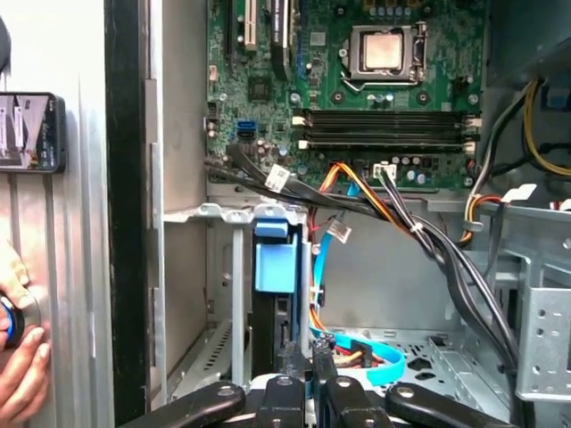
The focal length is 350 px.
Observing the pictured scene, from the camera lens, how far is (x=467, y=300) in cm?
22.5

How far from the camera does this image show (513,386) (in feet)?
0.688

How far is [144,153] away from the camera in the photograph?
0.579 feet

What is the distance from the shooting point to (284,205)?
277 millimetres

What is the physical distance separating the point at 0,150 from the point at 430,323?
1.521 ft

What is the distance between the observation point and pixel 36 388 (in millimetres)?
365

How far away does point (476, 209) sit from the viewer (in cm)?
29.8

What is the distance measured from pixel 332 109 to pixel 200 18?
5.57 inches

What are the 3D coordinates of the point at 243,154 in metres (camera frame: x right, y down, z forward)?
(-0.033, -0.049, 0.272)

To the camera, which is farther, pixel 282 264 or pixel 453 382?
pixel 453 382

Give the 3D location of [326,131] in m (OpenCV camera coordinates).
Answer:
(0.036, -0.076, 0.311)

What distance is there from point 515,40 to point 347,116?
0.139 metres

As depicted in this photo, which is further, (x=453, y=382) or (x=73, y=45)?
(x=73, y=45)

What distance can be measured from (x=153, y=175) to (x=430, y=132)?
236 mm

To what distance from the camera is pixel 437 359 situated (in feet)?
1.008

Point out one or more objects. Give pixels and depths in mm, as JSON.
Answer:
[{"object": "motherboard", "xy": [357, 80], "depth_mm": 313}]

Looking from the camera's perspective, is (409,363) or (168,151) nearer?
(168,151)

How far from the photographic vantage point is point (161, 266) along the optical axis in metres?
0.186
